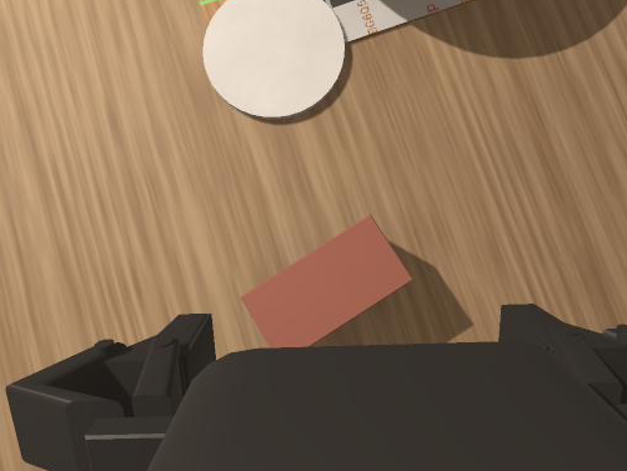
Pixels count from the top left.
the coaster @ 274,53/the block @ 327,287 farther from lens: The coaster
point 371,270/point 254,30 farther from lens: Point 254,30
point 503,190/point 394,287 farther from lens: Point 503,190
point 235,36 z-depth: 278 millimeters
